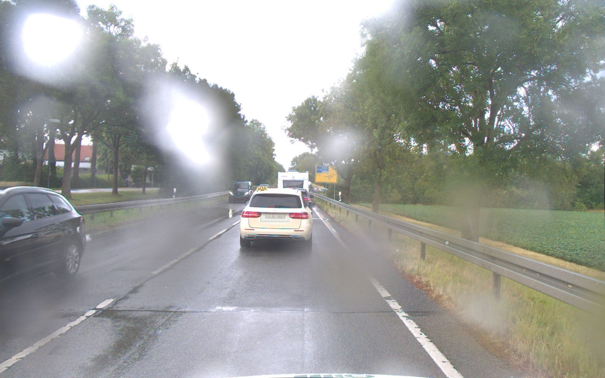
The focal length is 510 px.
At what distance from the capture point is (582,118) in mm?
11747

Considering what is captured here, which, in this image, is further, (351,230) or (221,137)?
(221,137)

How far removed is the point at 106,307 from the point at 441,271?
18.4 ft

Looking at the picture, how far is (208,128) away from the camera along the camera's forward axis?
4619 centimetres

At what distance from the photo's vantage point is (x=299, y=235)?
11.9 metres

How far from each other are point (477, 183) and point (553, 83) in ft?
9.43

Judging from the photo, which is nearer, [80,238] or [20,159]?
[80,238]

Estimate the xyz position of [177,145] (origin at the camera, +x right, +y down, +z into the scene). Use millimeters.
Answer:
(-11416, -3354, 44597)

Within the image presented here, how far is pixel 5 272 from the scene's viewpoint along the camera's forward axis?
20.5 ft

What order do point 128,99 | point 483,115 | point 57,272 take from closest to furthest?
point 57,272 < point 483,115 < point 128,99

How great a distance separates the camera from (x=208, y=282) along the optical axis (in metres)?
8.25

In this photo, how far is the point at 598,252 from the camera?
73.9 ft

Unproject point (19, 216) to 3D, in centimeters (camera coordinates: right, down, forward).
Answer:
(-441, 44, 778)

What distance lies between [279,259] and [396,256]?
2.51m

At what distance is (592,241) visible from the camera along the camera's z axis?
27852 mm

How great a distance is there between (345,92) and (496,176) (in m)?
21.5

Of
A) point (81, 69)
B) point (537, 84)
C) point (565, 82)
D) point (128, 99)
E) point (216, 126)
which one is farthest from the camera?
point (216, 126)

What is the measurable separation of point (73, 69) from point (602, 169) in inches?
1167

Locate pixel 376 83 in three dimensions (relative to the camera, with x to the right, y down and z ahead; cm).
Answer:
(195, -277, 1433)

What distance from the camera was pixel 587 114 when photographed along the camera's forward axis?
11.7m

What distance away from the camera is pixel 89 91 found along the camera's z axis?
30.6m

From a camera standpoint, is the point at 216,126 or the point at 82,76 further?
the point at 216,126

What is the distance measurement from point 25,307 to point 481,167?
10537mm
